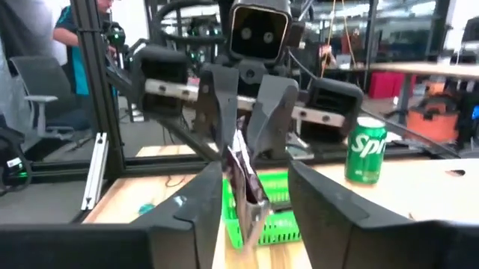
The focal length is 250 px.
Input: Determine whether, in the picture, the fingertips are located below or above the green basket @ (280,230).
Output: above
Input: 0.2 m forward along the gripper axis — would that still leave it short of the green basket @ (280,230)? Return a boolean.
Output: false
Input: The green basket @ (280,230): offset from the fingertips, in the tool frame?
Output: 1.8 in to the right; 7.1 in down; 6.4 in forward
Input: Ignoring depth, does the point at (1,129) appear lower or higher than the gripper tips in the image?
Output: higher
